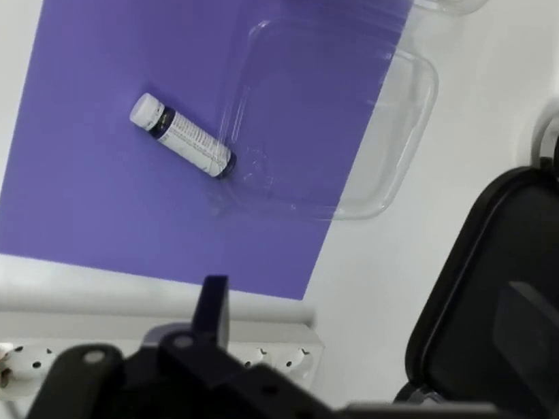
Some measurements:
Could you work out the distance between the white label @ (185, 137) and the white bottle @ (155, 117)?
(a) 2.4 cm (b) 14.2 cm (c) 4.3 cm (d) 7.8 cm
a
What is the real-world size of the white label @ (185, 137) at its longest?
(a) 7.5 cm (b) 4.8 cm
b
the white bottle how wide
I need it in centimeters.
2.4 cm
